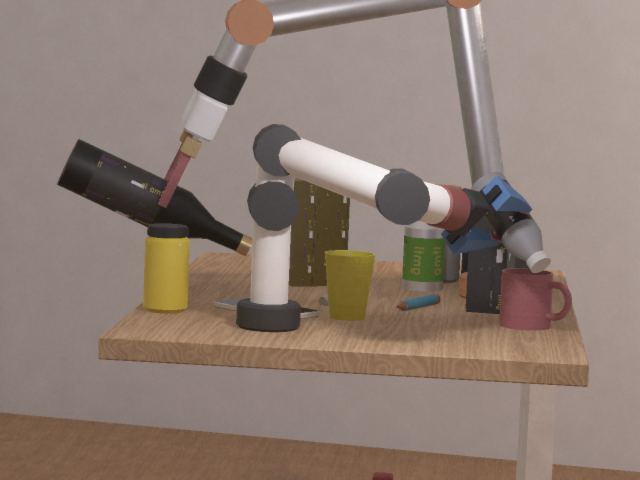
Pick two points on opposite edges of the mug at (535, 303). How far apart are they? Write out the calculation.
Actual size: about 7.8 cm
Opposite edges: (534, 329), (537, 273)
Size in pixels = sqrt((537 - 534)^2 + (329 - 273)^2) = 56 px
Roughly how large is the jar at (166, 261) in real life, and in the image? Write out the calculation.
Actual size: about 12.2 cm
Opposite edges: (164, 312), (168, 224)
Size in pixels = sqrt((168 - 164)^2 + (312 - 224)^2) = 88 px
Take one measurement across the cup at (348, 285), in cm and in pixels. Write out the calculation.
Actual size: about 5.8 cm
Opposite edges: (327, 285), (369, 285)
Size in pixels = 369 - 327 = 42 px
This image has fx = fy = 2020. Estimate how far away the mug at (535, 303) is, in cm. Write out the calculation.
Distance from the camera = focal length * actual size / size in pixels = 2020 * 7.8 / 56 = 281.4 cm
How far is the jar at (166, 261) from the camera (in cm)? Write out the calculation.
Distance from the camera = focal length * actual size / size in pixels = 2020 * 12.2 / 88 = 280.0 cm
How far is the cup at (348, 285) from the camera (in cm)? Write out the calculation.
Distance from the camera = focal length * actual size / size in pixels = 2020 * 5.8 / 42 = 279.0 cm
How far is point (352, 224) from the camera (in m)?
6.253
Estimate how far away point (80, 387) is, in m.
6.523
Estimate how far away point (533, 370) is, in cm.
254.7
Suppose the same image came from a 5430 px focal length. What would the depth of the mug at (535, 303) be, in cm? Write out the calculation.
Distance from the camera = focal length * actual size / size in pixels = 5430 * 7.8 / 56 = 756.3 cm
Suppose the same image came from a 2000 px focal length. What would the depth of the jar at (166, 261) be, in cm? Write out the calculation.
Distance from the camera = focal length * actual size / size in pixels = 2000 * 12.2 / 88 = 277.3 cm
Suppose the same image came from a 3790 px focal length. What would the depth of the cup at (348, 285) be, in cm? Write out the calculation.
Distance from the camera = focal length * actual size / size in pixels = 3790 * 5.8 / 42 = 523.4 cm
